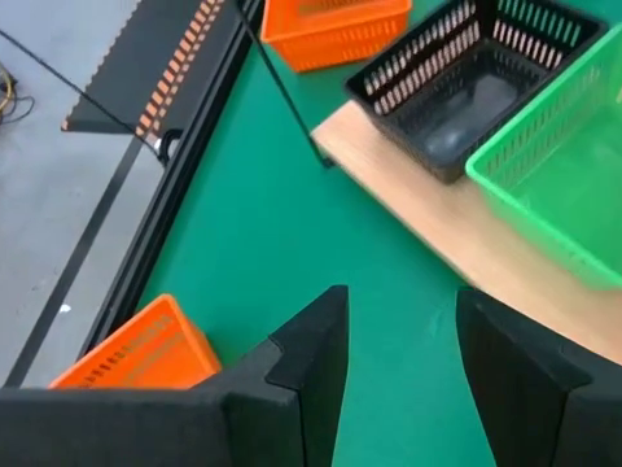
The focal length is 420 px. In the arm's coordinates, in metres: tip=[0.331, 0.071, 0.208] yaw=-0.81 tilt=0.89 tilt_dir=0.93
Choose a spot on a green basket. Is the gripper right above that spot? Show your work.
Green basket: pixel (608, 170)
Spot straight below the gripper: (447, 416)
Gap right in the image ~ 0.131 m
Gap up in the image ~ 0.148 m
Image right, in the arm's axes = (cos(yaw), sin(yaw)) = (cos(-0.81), sin(-0.81)) = (0.689, -0.724)
Image up, in the arm's axes = (-sin(yaw), cos(yaw)) = (0.724, 0.689)
Move = gap right * image right + gap up * image up = 0.131 * (0.689, -0.724) + 0.148 * (0.724, 0.689) = (0.197, 0.007) m
New position = tip + move = (0.331, 0.071) + (0.197, 0.007) = (0.528, 0.078) m
Length of the move = sqrt(0.197**2 + 0.007**2) = 0.197 m
Lined up (within 0.02 m)? 0.197 >= 0.02, so no
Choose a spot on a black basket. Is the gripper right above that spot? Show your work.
Black basket: pixel (463, 70)
Spot straight below the gripper: (447, 416)
Gap right in the image ~ 0.044 m
Gap up in the image ~ 0.266 m
Image right, in the arm's axes = (cos(yaw), sin(yaw)) = (cos(-0.81), sin(-0.81)) = (0.689, -0.724)
Image up, in the arm's axes = (-sin(yaw), cos(yaw)) = (0.724, 0.689)
Move = gap right * image right + gap up * image up = 0.044 * (0.689, -0.724) + 0.266 * (0.724, 0.689) = (0.223, 0.151) m
New position = tip + move = (0.331, 0.071) + (0.223, 0.151) = (0.554, 0.222) m
Length of the move = sqrt(0.223**2 + 0.151**2) = 0.269 m
Lined up (within 0.02 m)? 0.269 >= 0.02, so no
